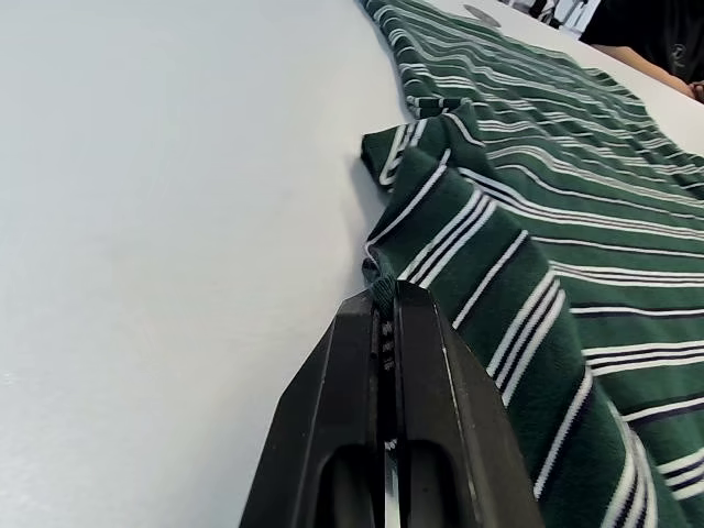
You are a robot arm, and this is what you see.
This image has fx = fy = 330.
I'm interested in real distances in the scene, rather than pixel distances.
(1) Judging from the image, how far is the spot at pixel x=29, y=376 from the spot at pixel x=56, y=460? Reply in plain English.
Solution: 2.5 centimeters or so.
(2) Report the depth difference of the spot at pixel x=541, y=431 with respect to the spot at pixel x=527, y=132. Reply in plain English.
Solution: Just about -16.2 centimeters.
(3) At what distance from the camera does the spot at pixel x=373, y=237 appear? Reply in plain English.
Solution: Somewhere near 13.8 centimeters.
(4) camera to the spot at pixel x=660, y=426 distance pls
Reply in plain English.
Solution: The depth is 12.8 centimeters.
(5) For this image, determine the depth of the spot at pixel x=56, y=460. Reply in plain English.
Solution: Roughly 8.3 centimeters from the viewpoint.
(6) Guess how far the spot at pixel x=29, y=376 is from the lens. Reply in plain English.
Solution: It's 9.1 centimeters away.
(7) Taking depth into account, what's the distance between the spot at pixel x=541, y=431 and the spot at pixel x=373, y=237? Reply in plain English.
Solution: Best guess: 8.9 centimeters.
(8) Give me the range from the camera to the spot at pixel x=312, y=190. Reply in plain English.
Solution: That's 16.4 centimeters.
